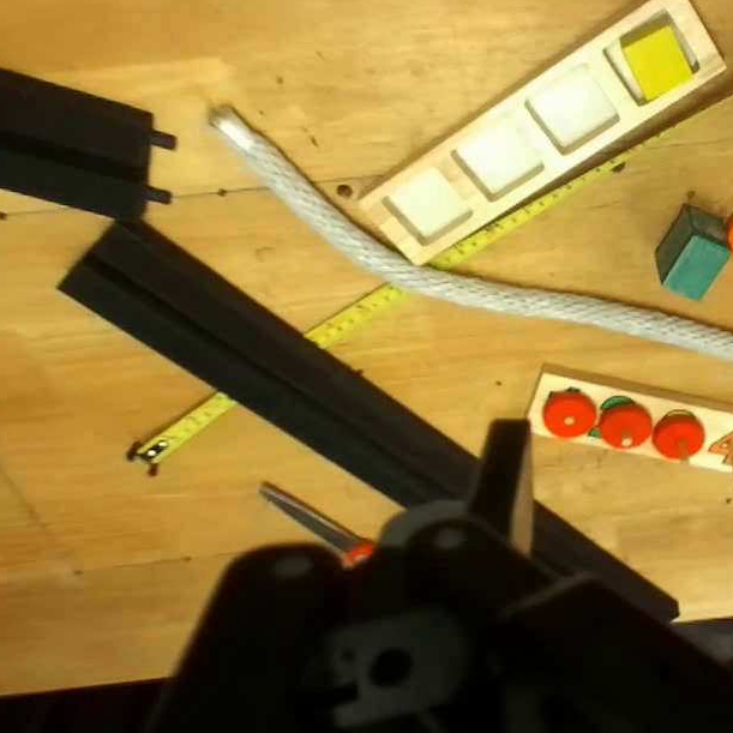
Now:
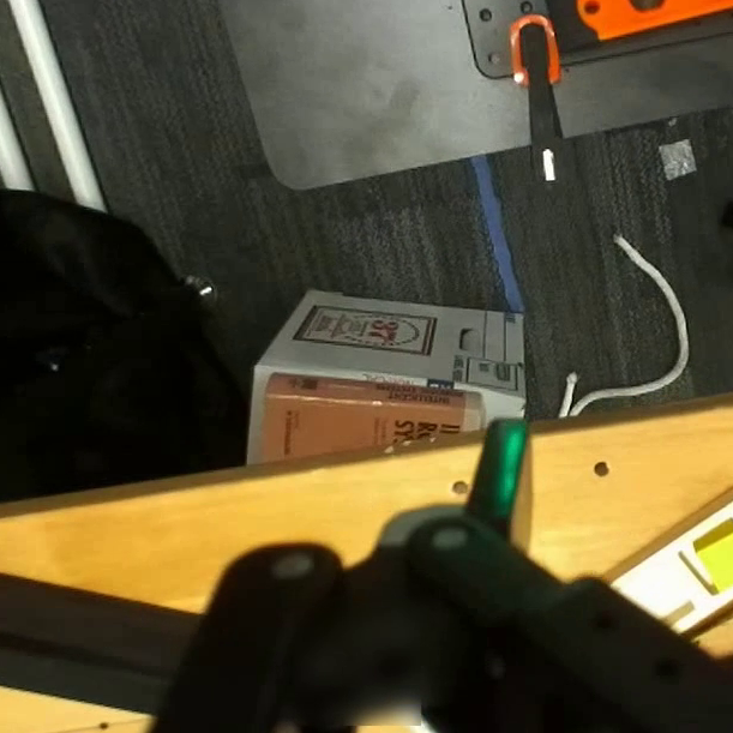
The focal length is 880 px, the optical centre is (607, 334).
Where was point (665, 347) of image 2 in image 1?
out of view
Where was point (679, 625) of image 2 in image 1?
[601, 138]
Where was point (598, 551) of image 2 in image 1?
[515, 47]
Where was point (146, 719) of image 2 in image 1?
[44, 209]
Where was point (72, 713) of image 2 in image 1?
out of view
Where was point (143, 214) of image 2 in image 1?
out of view
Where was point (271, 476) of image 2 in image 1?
out of view
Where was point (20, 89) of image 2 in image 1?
out of view
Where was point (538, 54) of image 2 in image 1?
out of view
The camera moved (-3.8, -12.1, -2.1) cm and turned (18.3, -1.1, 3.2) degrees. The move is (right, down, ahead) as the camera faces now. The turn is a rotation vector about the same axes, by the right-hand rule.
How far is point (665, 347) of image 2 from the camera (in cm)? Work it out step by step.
Same point in image 1: out of view, so can't triangulate
Estimated depth: about 142.4 cm
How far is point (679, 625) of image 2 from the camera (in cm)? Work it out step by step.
Same point in image 1: (601, 138)
Lens distortion: small
Corrected for the turn = (601, 138) rotated by (-18.3, 1.1, -3.2) degrees = (615, 423)
Shift in y = 423 - 625 = -202 px
Pixels from centre = 423 - 334 = 89 px
Depth = (focal length * move down - pixels from centre * move ahead) / shift = (880 * (-12.1) - 89 * (-2.1)) / (-202) = (-10648 - (-186.9)) / (-202) = -10461.1 / (-202) = 51.8 cm
